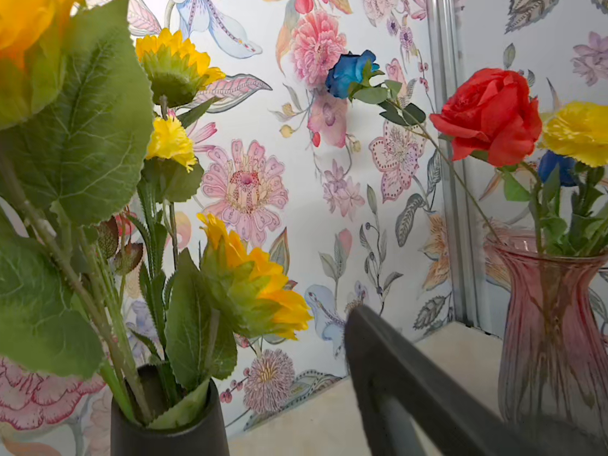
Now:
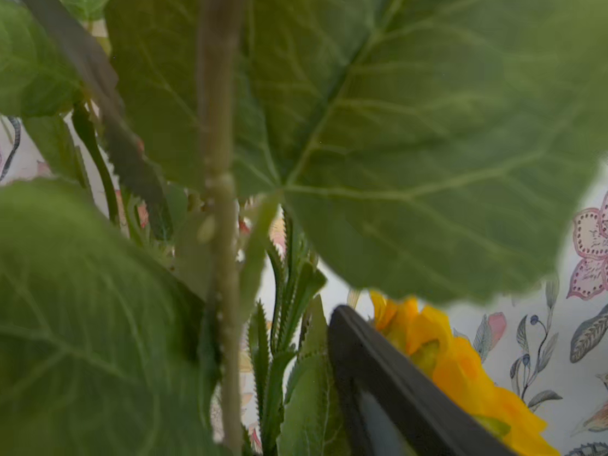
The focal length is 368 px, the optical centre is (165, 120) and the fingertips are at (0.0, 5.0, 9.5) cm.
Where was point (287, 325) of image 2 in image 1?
[156, 265]
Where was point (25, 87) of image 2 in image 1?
out of view
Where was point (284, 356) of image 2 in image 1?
[159, 283]
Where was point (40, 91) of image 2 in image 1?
out of view
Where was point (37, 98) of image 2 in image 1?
out of view
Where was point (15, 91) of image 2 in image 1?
out of view
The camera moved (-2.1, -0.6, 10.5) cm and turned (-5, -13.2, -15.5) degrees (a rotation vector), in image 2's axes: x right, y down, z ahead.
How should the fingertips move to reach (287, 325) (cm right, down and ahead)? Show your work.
Same point in image 1: (156, 265)
Lens distortion: small
With the camera's turn undone = (156, 265) rotated by (5, 13.2, 15.5) degrees = (206, 234)
Shift in y = 234 − 325 = -91 px
Pixels from centre = 234 − 120 = 114 px
Depth = (focal length × move down − pixels from centre × move ahead) / shift = (368 × (-0.6) − 114 × 10.5) / (-91) = (-220.8 − 1197) / (-91) = -1417.8 / (-91) = 15.6 cm
Right of the camera ≈ 5.2 cm
Down from the camera ≈ 8.2 cm
From the fingertips = (right, down, depth) − fingertips = (5.2, 8.2, 15.6) − (0.0, 5.0, 9.5) = (5.2, 3.2, 6.1) cm
Between the fingers? no
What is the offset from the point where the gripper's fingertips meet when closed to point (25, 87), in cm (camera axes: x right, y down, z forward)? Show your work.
Same point in image 1: out of view, so can't triangulate
Depth ≈ 11.7 cm
Right of the camera = (x − centre x) × depth / focal length = (25 − 165) × 11.7 / 368 = -4.5 cm
Down from the camera = (y − centre y) × depth / focal length = (87 − 120) × 11.7 / 368 = -1.0 cm
From the fingertips = (right, down, depth) − fingertips = (-4.5, -1.0, 11.7) − (0.0, 5.0, 9.5) = (-4.5, -6.0, 2.2) cm
Between the fingers? no
